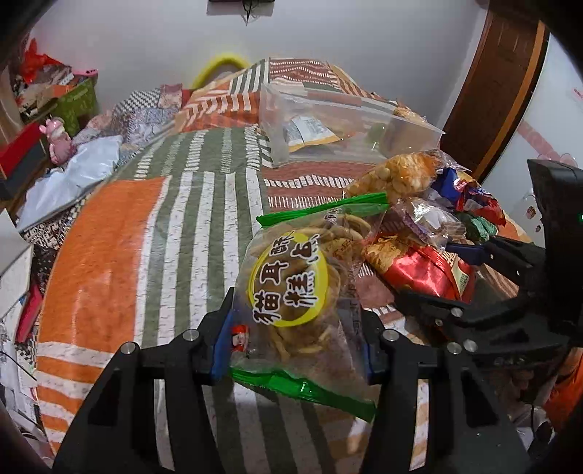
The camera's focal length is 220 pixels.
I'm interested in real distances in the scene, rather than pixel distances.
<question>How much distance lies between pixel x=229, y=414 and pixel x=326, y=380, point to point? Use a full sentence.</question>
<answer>The distance of pixel x=229, y=414 from pixel x=326, y=380 is about 6.8 centimeters.</answer>
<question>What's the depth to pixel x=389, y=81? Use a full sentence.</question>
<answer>The depth of pixel x=389, y=81 is 141.8 centimeters.</answer>
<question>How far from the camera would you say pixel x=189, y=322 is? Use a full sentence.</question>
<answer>The camera is separated from pixel x=189, y=322 by 12.2 centimeters.</answer>
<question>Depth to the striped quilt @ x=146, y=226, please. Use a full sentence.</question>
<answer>In camera coordinates, the striped quilt @ x=146, y=226 has a depth of 15.6 centimeters.</answer>
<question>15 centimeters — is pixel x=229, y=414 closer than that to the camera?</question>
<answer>yes</answer>
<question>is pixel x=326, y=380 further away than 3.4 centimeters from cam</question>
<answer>yes</answer>
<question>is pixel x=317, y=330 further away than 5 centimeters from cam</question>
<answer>yes</answer>
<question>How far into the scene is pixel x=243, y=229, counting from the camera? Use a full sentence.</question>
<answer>From the lens, pixel x=243, y=229 is about 17.9 centimeters away.</answer>
